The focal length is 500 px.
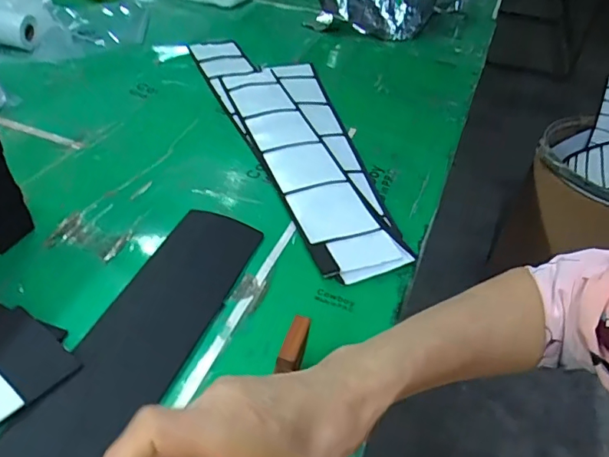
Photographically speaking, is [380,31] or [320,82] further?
[380,31]

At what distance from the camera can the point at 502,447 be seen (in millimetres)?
1073

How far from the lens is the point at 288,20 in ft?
3.833

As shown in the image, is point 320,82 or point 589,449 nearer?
point 320,82

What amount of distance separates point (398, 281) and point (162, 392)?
0.271 m

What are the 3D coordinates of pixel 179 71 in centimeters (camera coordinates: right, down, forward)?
(-22.9, -28.6, 91.4)

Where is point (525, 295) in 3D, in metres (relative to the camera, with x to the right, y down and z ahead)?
(0.146, 0.044, 0.331)

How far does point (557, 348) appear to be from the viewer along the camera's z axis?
32.4cm

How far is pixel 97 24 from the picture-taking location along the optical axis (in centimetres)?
105.1

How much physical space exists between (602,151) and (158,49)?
0.916m

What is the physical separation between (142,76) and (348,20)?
470 mm

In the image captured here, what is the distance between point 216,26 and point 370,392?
1185 millimetres

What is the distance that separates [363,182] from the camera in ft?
2.214

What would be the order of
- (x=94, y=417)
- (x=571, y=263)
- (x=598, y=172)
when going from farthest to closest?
(x=598, y=172), (x=94, y=417), (x=571, y=263)

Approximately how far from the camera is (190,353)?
47.4 centimetres

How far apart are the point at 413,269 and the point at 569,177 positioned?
70.1 centimetres

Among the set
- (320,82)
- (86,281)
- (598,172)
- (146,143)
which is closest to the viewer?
(86,281)

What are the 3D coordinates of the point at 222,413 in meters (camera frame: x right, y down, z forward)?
(-0.035, 0.078, 0.212)

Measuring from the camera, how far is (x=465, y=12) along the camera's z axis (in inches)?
48.92

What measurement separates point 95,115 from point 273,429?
0.679 m

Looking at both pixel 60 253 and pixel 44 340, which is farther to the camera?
pixel 60 253

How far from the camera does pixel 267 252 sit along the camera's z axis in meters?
0.572

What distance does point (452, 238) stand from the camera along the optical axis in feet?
5.601
